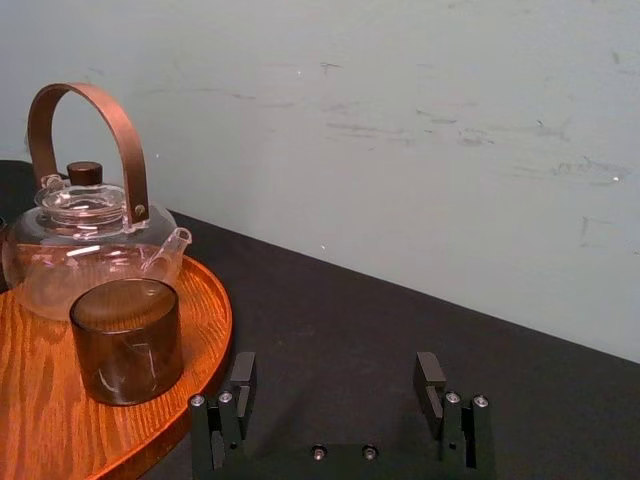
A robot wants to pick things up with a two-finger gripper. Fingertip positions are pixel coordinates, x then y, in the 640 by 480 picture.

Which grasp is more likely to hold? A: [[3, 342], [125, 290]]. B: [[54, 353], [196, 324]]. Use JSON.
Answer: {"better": "B", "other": "misses"}

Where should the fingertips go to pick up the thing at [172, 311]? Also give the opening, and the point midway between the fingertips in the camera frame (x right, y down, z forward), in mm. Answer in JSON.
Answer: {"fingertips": [[57, 352], [193, 325]], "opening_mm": 87, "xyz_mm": [-134, 64, 273]}

